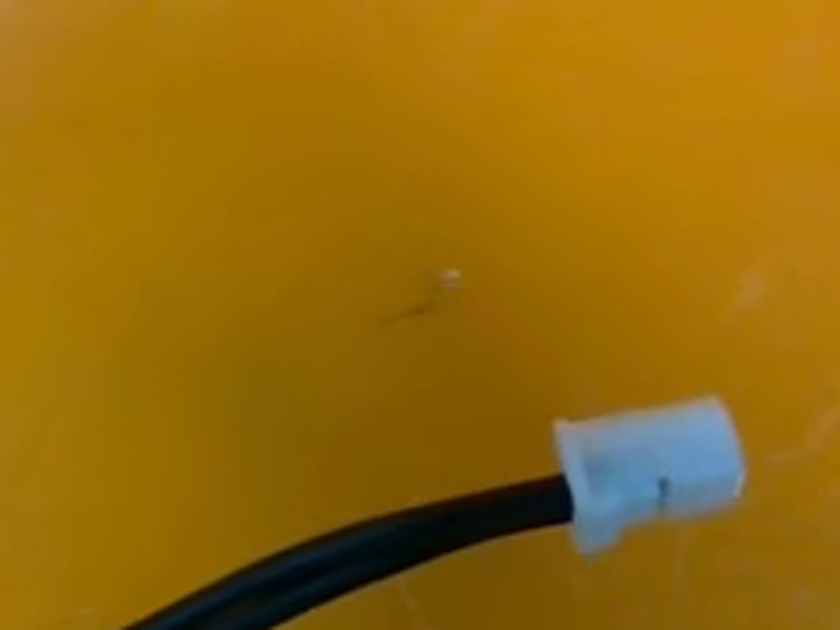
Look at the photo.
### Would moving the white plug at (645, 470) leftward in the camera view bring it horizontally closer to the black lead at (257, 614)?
yes

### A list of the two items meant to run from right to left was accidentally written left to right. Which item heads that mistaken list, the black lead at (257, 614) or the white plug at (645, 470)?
the black lead

